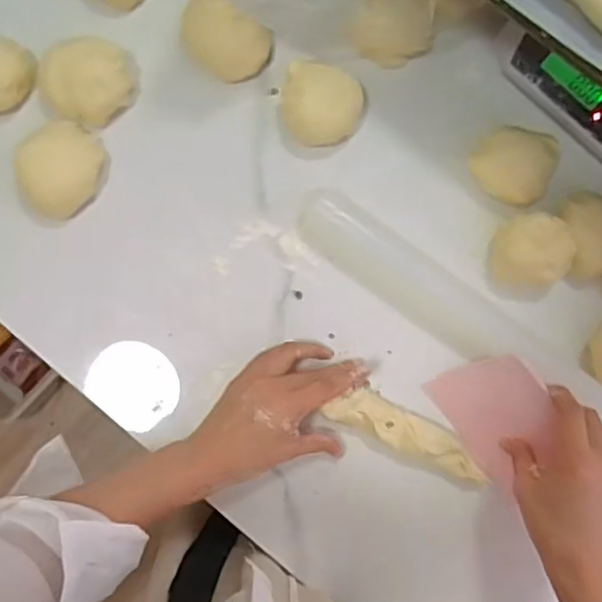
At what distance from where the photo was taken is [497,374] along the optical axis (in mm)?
494

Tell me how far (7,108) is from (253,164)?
0.203 meters

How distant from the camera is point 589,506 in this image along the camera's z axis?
42.6 cm

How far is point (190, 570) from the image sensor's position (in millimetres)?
489

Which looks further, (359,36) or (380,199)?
(380,199)

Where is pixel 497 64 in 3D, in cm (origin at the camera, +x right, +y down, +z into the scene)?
(16.8, -20.2, 54.9)

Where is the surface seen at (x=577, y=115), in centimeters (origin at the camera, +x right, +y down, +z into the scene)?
(22.7, -15.2, 52.4)

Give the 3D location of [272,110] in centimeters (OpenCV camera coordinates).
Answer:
(-2.4, -16.3, 55.7)

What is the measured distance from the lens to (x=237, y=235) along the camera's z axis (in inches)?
21.80

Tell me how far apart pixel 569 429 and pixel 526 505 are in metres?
0.063

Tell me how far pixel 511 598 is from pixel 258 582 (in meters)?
0.235

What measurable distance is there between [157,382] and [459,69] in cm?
37.4

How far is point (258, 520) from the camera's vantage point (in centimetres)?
53.0

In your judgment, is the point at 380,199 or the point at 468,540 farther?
the point at 380,199

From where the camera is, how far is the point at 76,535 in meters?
0.374

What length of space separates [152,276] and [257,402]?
168 millimetres

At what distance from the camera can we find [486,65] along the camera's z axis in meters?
0.552

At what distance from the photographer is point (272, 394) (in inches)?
18.68

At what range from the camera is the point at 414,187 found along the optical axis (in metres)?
0.591

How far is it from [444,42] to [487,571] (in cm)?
45.1

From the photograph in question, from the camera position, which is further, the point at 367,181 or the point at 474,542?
the point at 367,181
